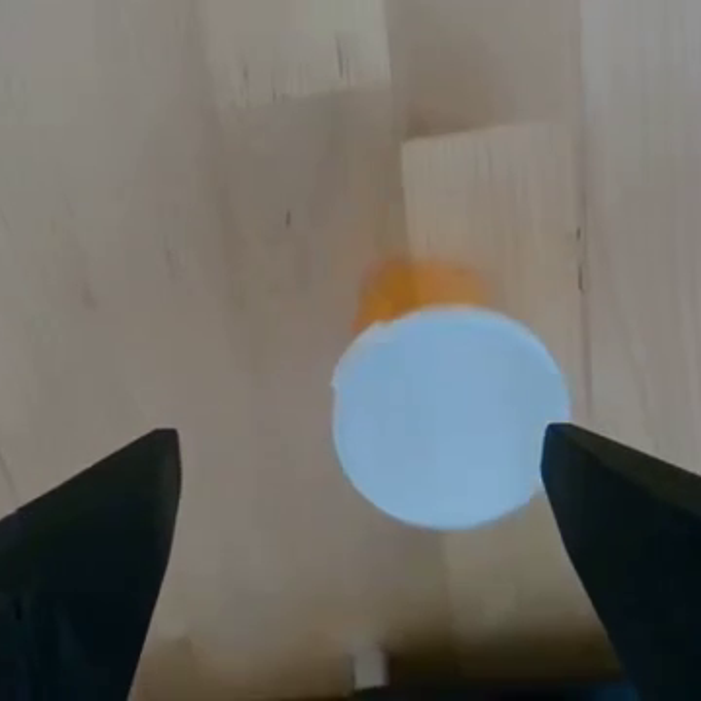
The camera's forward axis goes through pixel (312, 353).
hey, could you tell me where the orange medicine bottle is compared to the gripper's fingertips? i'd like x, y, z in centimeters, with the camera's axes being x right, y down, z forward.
(2.0, -3.3, 6.8)
